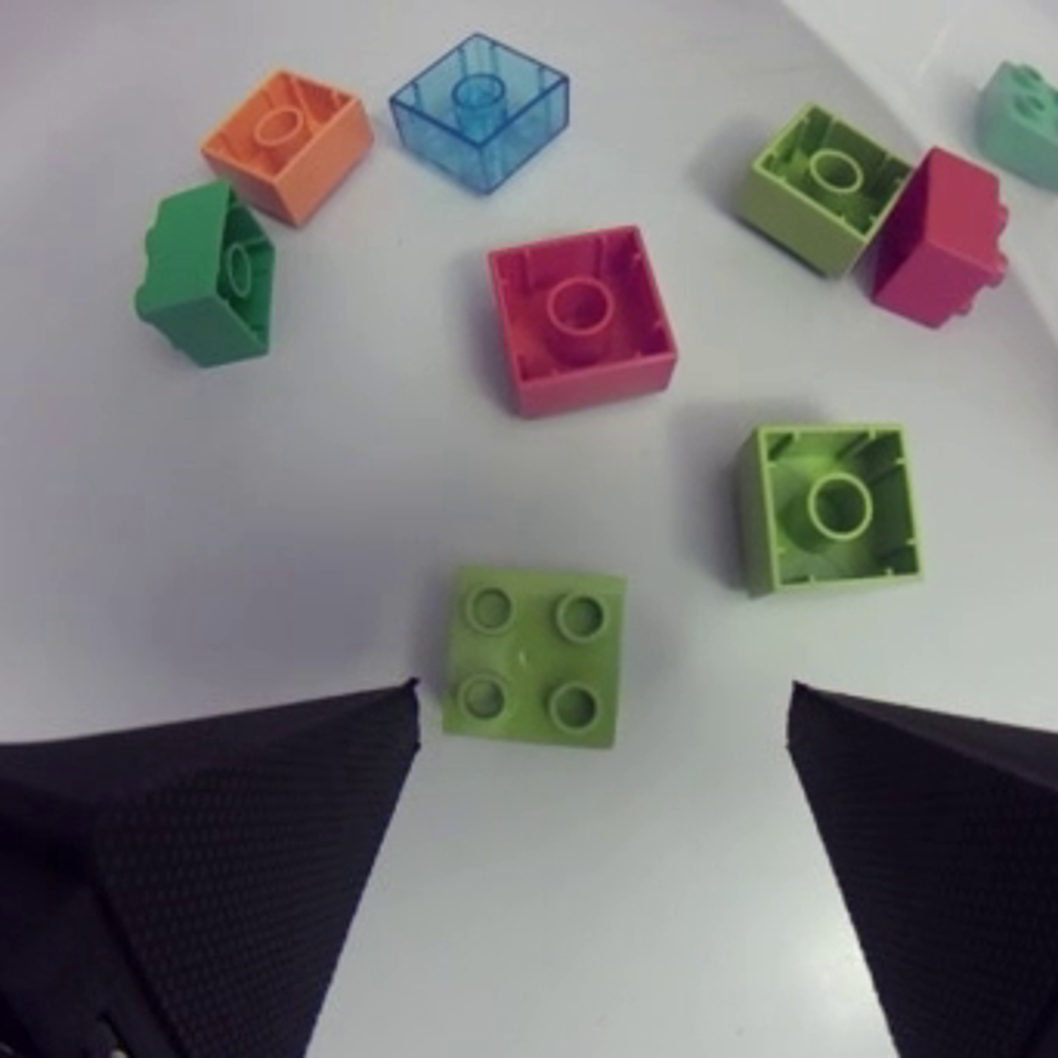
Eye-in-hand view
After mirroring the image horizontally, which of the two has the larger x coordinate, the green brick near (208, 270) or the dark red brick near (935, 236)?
The green brick
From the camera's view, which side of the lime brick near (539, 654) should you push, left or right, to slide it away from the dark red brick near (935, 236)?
Right
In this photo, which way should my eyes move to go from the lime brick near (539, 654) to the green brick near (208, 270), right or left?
Left
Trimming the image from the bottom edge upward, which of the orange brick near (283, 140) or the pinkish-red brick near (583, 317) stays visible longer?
The orange brick
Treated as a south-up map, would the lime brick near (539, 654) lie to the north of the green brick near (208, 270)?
Yes
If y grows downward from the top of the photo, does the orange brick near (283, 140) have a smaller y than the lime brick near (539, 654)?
Yes
